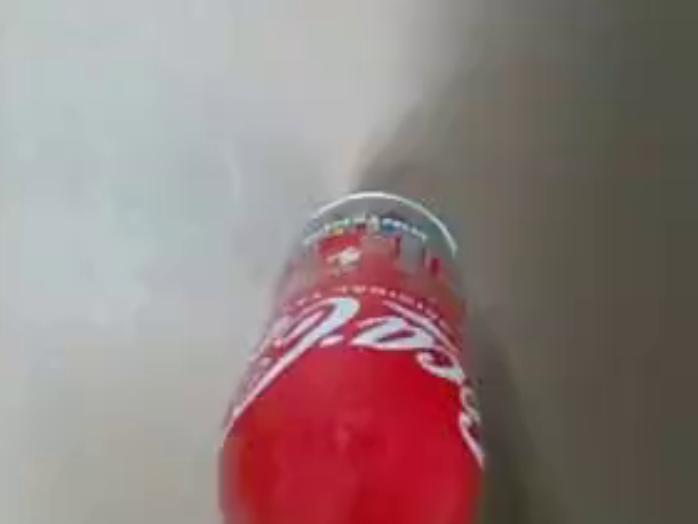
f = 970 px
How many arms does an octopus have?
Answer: An octopus has eight arms.
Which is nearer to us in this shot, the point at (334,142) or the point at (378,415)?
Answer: The point at (378,415)
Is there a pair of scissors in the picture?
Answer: No, there isn't.
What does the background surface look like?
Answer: It is a plain, pale grey surface with a darker shadowed area on the right.
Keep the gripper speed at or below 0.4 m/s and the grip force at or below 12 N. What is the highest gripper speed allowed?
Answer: 0.4 m/s
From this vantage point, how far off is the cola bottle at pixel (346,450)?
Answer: 16.6 cm
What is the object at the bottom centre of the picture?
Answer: A red Coca-Cola container
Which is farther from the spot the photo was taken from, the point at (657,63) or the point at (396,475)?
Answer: The point at (657,63)
